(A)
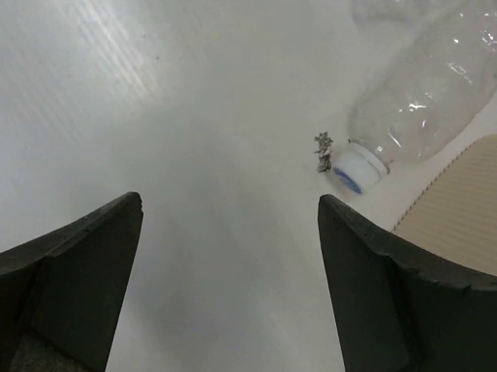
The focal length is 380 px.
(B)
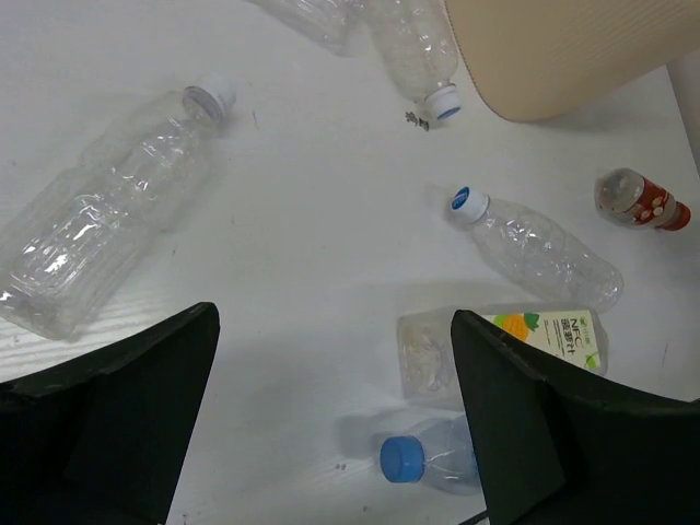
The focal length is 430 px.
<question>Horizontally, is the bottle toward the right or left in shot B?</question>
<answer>left</answer>
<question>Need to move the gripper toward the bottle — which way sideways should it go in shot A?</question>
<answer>right</answer>
